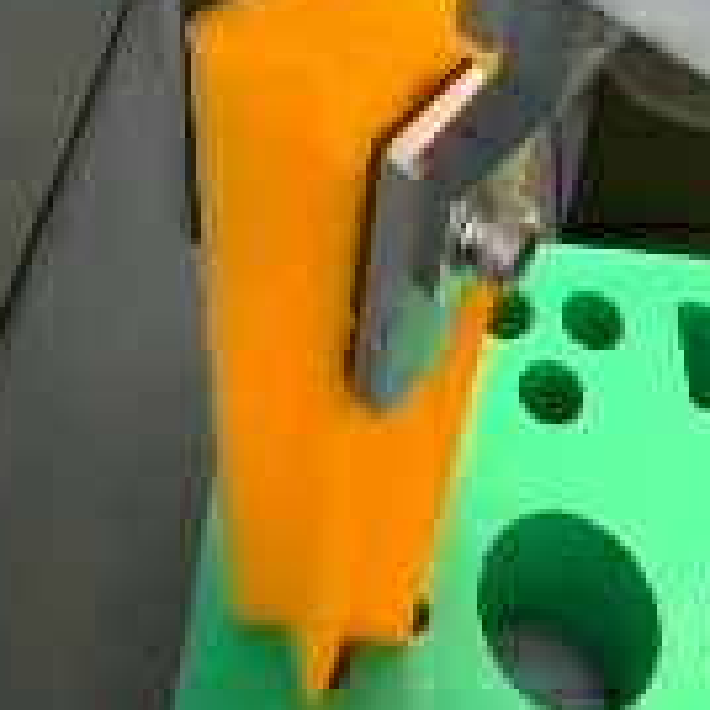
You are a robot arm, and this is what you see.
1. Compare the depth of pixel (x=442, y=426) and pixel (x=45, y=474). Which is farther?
pixel (x=45, y=474)
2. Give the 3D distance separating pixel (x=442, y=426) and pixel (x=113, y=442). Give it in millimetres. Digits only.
205
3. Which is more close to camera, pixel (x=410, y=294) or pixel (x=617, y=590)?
pixel (x=410, y=294)
